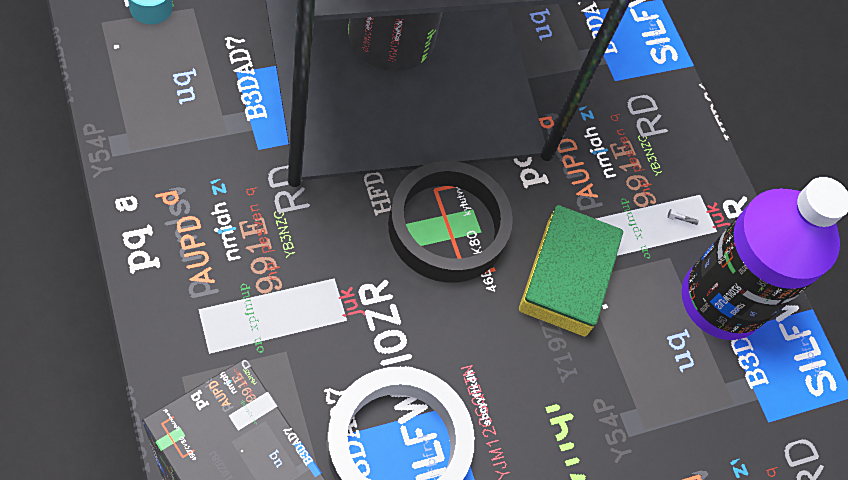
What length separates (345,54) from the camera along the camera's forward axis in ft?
2.89

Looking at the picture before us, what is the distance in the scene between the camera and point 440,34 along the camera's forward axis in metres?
0.90

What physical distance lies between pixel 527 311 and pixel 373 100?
0.22 meters

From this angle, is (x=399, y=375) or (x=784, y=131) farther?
(x=784, y=131)

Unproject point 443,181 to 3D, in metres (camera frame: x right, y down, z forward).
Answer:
(0.016, -0.047, 0.837)

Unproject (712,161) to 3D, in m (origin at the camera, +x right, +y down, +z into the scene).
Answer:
(0.246, -0.067, 0.892)

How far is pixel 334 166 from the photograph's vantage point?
2.727 ft

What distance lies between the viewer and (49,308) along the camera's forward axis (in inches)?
55.83

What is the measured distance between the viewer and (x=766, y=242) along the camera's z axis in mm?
710

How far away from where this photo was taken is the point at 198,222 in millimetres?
799

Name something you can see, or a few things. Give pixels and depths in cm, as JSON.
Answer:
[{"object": "sponge", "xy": [571, 271], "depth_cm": 79.5}]

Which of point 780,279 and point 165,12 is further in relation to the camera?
point 165,12

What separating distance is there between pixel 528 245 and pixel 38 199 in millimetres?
911

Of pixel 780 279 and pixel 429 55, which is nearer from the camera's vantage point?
pixel 780 279

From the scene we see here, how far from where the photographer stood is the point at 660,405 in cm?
78.7

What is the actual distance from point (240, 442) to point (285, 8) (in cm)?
44.2

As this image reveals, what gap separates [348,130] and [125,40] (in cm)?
20.0

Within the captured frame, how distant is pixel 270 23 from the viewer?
0.88 meters
